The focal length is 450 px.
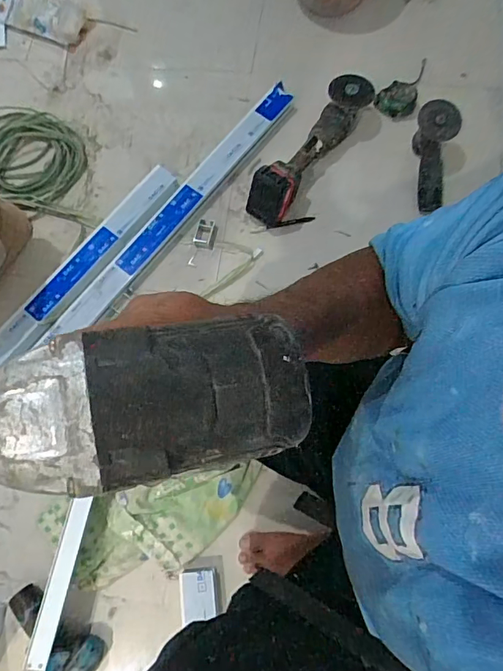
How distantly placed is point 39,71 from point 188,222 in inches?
25.81

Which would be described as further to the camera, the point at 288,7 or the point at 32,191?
the point at 288,7

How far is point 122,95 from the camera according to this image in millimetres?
1184

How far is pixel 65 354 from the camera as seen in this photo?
153mm

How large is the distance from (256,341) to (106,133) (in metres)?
1.125

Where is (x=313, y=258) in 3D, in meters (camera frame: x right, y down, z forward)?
(0.135, -0.167, 0.984)

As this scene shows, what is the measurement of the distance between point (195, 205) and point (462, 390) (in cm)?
85.7

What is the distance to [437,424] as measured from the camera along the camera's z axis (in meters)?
0.277

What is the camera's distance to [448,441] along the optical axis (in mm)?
265

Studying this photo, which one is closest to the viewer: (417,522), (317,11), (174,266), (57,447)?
(57,447)

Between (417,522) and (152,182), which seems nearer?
(417,522)

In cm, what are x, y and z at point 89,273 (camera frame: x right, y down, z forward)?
(-35.0, -13.4, 97.4)

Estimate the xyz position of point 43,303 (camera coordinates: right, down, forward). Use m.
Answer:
(-0.445, -0.069, 0.964)

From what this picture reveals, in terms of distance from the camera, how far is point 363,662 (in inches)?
18.25

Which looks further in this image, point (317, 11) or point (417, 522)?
point (317, 11)

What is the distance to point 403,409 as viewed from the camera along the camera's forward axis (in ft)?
1.046

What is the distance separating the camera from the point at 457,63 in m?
1.029

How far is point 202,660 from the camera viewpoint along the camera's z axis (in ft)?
1.572

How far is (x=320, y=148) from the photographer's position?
982 millimetres

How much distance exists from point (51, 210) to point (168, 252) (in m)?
0.295

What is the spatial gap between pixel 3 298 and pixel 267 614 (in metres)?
0.862

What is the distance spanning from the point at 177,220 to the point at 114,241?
0.145m

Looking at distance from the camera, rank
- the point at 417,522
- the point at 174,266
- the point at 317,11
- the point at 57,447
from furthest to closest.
the point at 317,11, the point at 174,266, the point at 417,522, the point at 57,447
